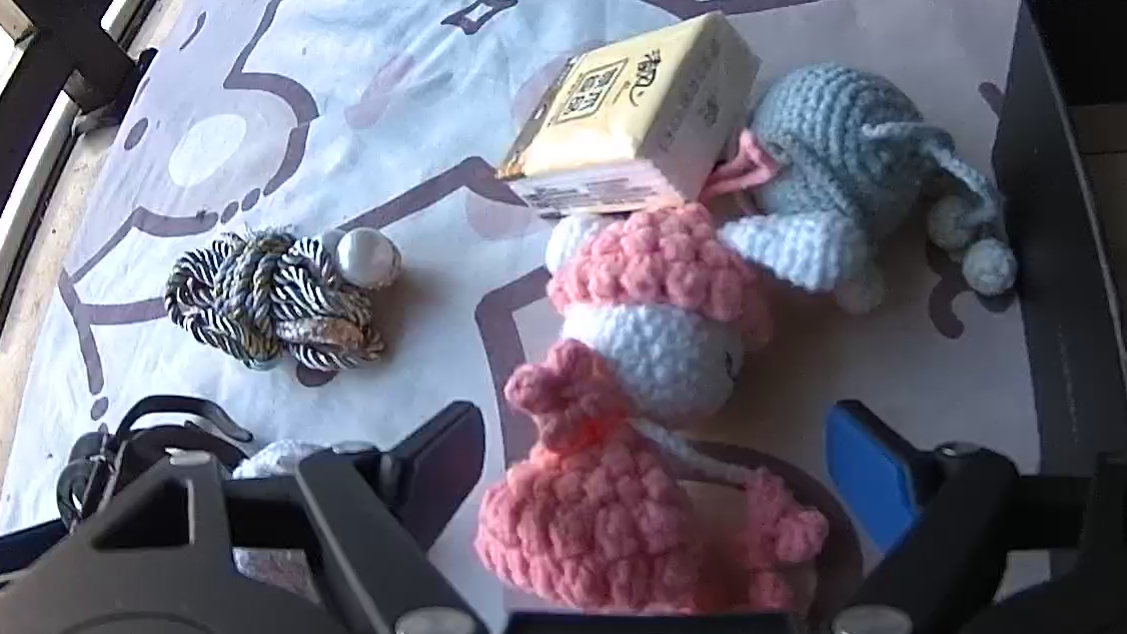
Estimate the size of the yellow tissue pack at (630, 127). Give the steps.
Actual span ≈ 6.7 cm
Edges: (578, 211), (700, 17)
Apparent span = √((700 − 578)² + (211 − 17)²) = 229 px
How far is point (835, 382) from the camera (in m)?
0.19
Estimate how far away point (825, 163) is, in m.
0.17
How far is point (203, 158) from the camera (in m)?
0.33
